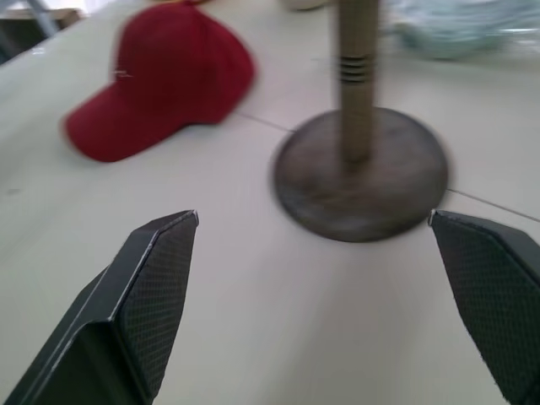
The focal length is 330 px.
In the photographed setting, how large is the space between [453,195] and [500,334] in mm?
203

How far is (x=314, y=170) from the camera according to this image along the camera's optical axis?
0.932 feet

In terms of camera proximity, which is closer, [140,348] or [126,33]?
[140,348]

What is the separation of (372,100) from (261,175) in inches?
4.56

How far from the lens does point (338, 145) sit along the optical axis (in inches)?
11.68

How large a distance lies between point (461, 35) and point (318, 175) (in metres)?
0.221

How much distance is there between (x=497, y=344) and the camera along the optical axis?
0.234ft

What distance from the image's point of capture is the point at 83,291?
0.062 m

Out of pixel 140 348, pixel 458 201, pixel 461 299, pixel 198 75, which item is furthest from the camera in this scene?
pixel 198 75

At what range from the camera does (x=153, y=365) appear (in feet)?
0.223

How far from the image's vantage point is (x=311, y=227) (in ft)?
0.832

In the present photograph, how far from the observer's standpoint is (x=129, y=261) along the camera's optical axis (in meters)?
0.068

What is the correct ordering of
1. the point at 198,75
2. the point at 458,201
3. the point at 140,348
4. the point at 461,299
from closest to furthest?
the point at 140,348
the point at 461,299
the point at 458,201
the point at 198,75

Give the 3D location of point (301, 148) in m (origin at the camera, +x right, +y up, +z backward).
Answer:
(0.033, 0.050, -0.308)

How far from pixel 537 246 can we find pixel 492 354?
0.084ft

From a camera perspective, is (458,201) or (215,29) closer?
(458,201)

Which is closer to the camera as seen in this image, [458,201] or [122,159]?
[458,201]

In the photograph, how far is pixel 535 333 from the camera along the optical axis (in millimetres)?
61

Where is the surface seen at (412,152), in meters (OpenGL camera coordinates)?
(0.122, 0.042, -0.277)

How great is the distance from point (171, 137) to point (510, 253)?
367 millimetres

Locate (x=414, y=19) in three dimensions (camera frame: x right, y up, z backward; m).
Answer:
(0.160, 0.196, -0.354)

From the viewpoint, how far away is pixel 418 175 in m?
0.261
